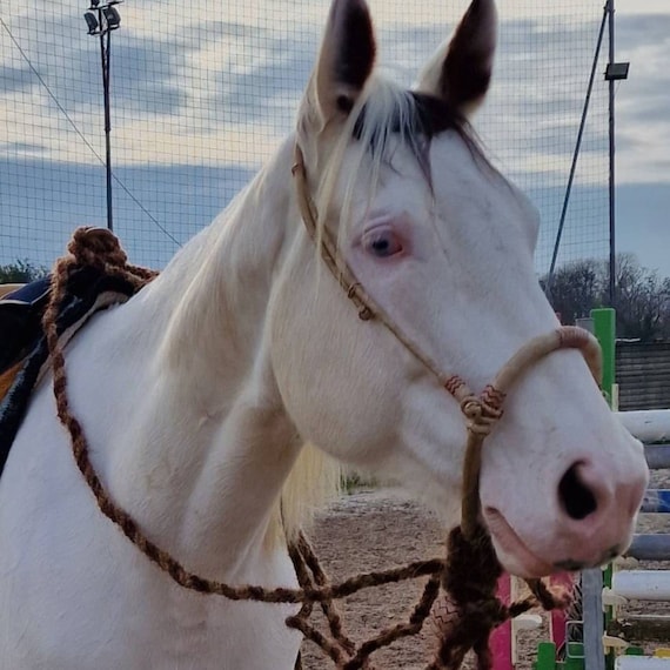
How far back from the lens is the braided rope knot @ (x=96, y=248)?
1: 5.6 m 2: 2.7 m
2

